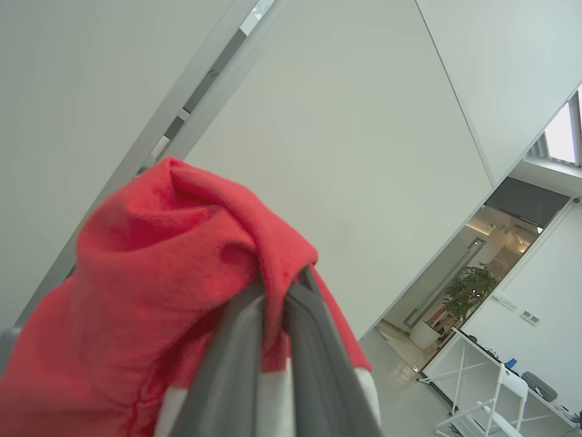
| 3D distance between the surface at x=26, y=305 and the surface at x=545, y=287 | 423.4 cm. |
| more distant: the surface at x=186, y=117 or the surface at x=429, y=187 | The surface at x=429, y=187. |
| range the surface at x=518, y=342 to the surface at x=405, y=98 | 361.2 cm. |
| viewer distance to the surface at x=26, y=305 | 53.8 cm. |
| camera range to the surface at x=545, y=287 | 331.5 cm. |
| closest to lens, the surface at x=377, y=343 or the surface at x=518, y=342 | The surface at x=518, y=342. |
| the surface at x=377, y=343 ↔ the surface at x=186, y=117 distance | 398.7 cm. |
